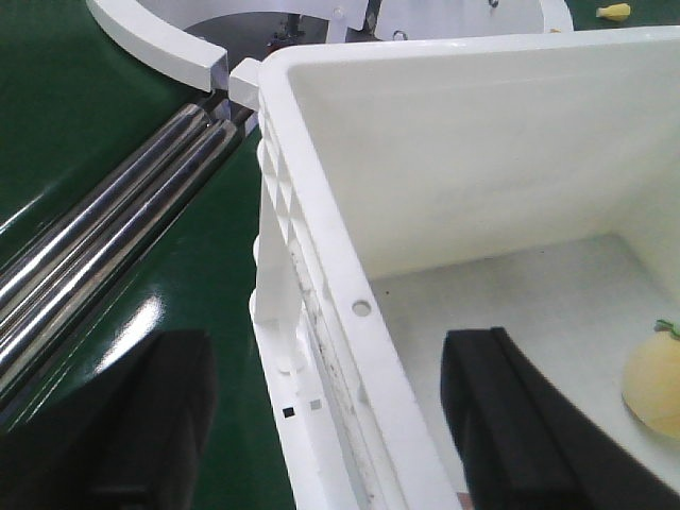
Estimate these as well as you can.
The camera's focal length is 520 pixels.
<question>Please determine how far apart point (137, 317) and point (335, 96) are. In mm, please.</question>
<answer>244</answer>
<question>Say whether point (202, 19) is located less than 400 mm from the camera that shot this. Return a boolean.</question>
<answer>False</answer>
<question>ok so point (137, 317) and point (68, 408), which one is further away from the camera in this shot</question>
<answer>point (137, 317)</answer>
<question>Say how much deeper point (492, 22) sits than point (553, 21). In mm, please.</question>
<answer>142</answer>
